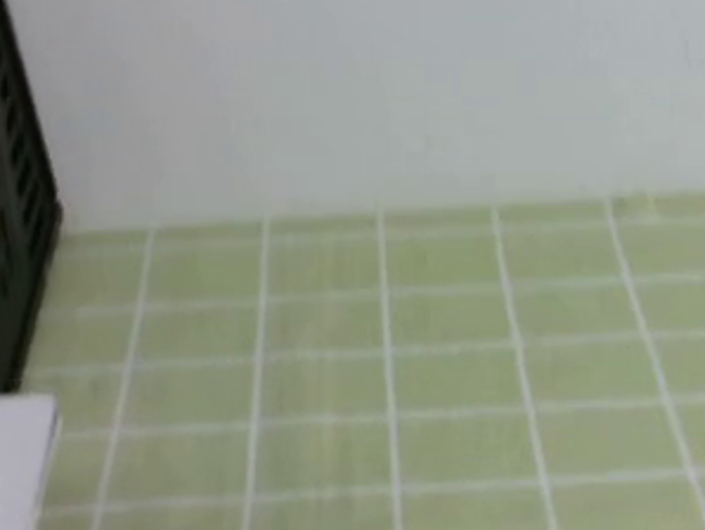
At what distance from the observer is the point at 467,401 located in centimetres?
49.1

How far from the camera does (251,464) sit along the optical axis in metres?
0.469

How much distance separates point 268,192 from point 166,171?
0.042 m

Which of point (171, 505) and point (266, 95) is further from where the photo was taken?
point (266, 95)

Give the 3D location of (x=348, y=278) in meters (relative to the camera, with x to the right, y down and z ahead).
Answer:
(-0.001, 0.005, 0.563)

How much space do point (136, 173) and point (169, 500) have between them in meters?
0.181

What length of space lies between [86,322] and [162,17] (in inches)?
4.77

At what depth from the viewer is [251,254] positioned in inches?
22.86

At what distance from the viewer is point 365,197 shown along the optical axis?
0.603 metres

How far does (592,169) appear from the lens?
1.968 ft

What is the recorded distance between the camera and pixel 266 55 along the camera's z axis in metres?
0.568

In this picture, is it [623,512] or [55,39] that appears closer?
[623,512]

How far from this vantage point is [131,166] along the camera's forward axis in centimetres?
59.2

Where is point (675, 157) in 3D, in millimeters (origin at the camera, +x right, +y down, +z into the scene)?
(135, -45, 598)

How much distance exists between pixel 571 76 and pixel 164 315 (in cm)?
18.8

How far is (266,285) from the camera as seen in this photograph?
561 mm

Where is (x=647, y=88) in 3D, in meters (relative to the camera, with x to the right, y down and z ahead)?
(0.119, -0.072, 0.581)

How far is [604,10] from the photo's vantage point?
1.847 ft

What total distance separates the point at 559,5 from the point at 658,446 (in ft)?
0.618
